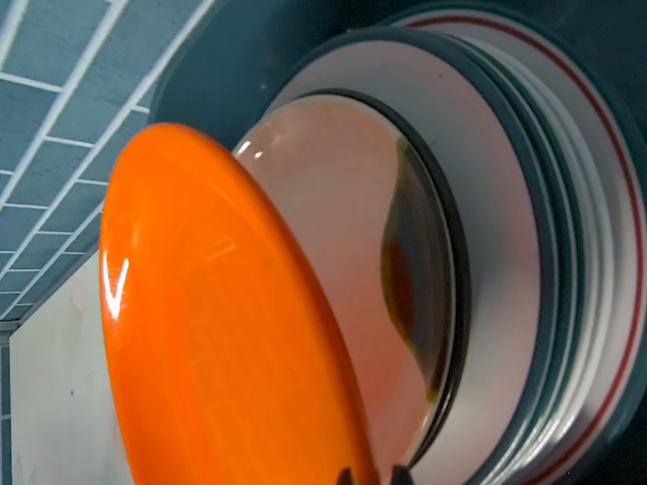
### dist the point at (61, 462) to the point at (323, 200) (mm)? Leave out the unit.
556

### dist the point at (38, 38) to the point at (314, 40) (mm)? Leave out the unit.
172

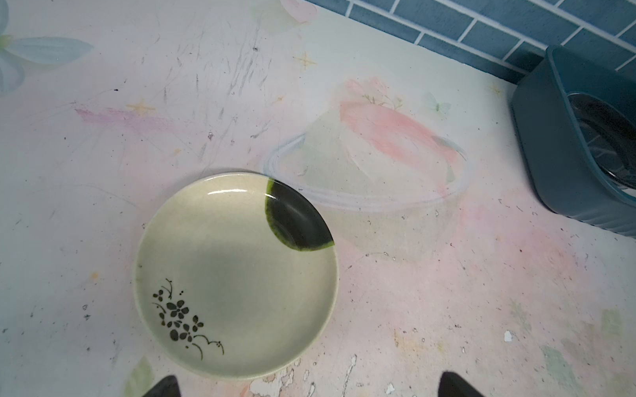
### dist the point at (67, 2) to the point at (182, 187) (mm)? Leave out the unit.
228

### dist the point at (346, 90) to the point at (141, 344) (mm)? Leave out the unit.
328

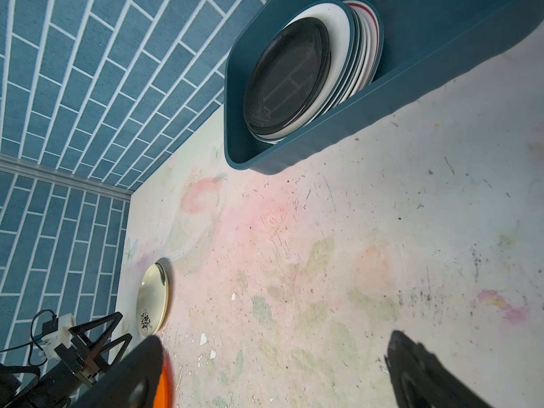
### dist the point at (369, 69) to the point at (105, 303) (mm)? Leave out the unit.
914

### dist the point at (166, 273) to the point at (387, 386) (mm)? Leave out the unit.
464

